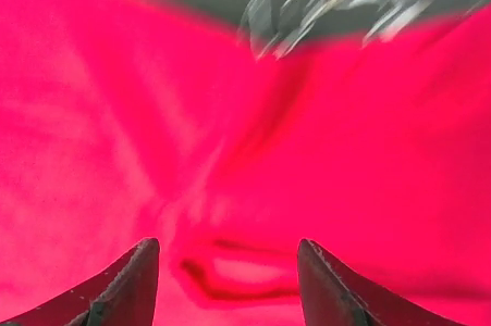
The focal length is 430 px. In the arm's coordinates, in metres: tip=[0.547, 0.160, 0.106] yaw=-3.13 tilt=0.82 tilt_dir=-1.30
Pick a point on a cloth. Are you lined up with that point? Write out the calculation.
Cloth: pixel (238, 280)
Where the gripper would land, going straight down: (271, 215)
Gap right in the image ≈ -0.020 m
Gap up in the image ≈ -0.039 m
Image right, in the arm's axes = (cos(yaw), sin(yaw)) = (cos(-3.13), sin(-3.13)) = (-1.000, -0.012)
Image up, in the arm's axes = (-sin(yaw), cos(yaw)) = (0.012, -1.000)
Move = gap right × image right + gap up × image up = -0.020 × (-1.000, -0.012) + (-0.039) × (0.012, -1.000) = (0.020, 0.039) m
Goal = tip + move = (0.547, 0.160) + (0.020, 0.039) = (0.567, 0.199) m
Length of the move = √(0.020² + 0.039²) = 0.044 m
Lined up (within 0.02 m)? 0.044 ≥ 0.02, so no
